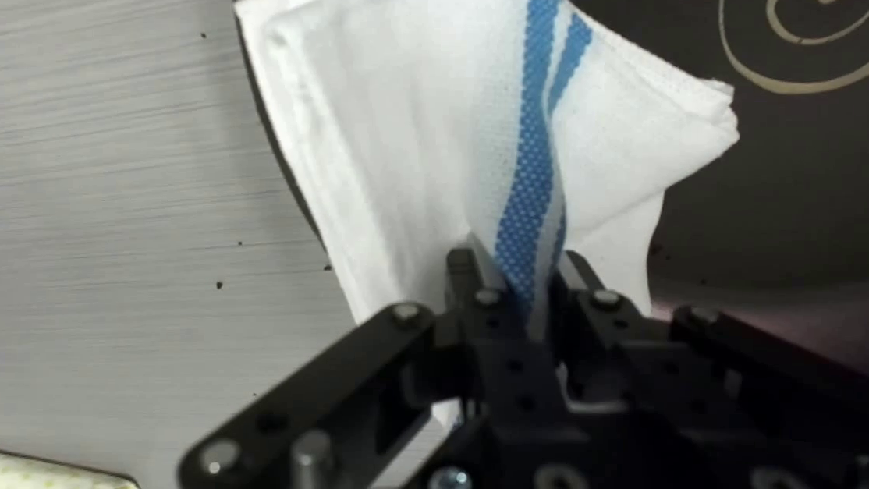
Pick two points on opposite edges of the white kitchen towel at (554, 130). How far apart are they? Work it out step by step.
Real size ≈ 13.3 cm
Edge pixels: (278, 140), (735, 124)
Apparent size = √((735 − 278)² + (140 − 124)²) = 457 px
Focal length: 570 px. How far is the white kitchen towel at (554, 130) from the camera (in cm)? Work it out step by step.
Distance = focal length × real size / apparent size = 570 × 13.3 / 457 = 16.6 cm
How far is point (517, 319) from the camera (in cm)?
12.1
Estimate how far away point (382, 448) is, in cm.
10.9
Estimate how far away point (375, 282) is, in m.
0.163
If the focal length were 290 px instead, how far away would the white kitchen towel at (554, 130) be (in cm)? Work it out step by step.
Distance = focal length × real size / apparent size = 290 × 13.3 / 457 = 8.4 cm
